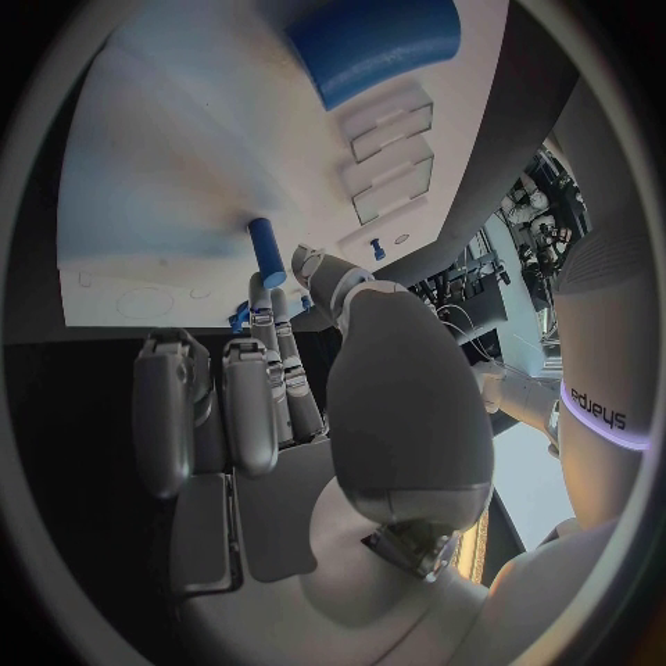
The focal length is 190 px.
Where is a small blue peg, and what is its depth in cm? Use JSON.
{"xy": [267, 250], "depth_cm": 11.7}
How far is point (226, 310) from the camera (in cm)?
23.9
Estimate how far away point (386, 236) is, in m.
0.21
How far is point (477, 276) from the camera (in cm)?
121.4
